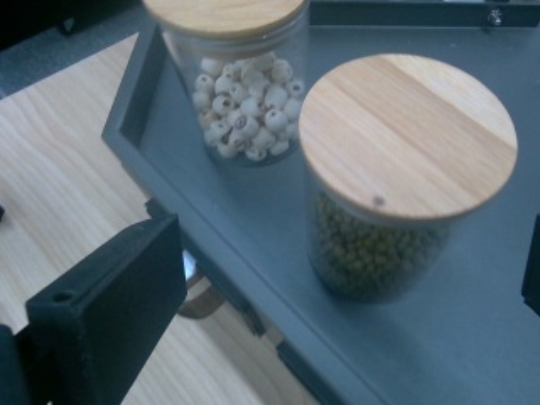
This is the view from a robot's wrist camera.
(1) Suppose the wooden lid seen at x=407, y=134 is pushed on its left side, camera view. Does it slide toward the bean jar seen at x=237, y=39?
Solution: no
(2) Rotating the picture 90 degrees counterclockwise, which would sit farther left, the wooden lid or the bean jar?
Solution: the bean jar
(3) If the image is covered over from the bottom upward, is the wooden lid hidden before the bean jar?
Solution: yes
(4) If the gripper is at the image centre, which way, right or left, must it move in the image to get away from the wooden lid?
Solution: left
